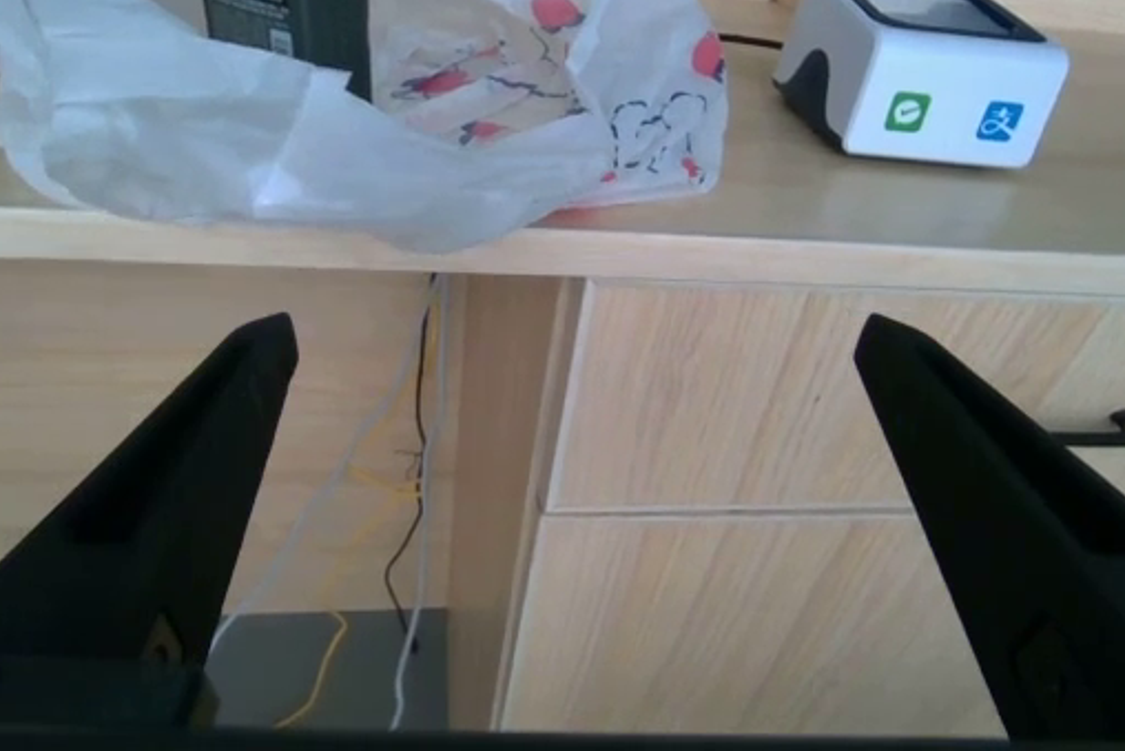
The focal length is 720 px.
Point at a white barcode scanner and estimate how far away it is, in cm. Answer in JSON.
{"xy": [920, 76], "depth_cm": 31.9}
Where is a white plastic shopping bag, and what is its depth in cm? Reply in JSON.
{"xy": [596, 127], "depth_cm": 23.5}
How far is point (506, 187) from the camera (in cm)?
16.9
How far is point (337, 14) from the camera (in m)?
0.27
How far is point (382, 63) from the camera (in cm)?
36.1
